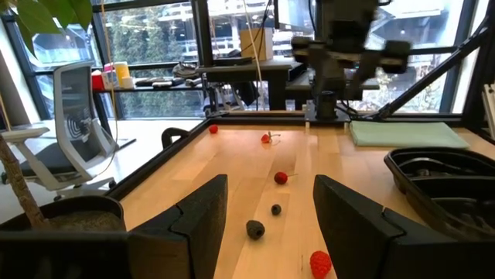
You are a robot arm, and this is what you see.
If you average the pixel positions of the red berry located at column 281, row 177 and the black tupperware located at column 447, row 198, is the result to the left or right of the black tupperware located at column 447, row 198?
left
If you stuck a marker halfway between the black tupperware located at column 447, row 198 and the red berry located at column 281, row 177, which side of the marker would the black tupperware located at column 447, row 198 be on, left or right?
right
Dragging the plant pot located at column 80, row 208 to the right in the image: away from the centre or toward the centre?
toward the centre
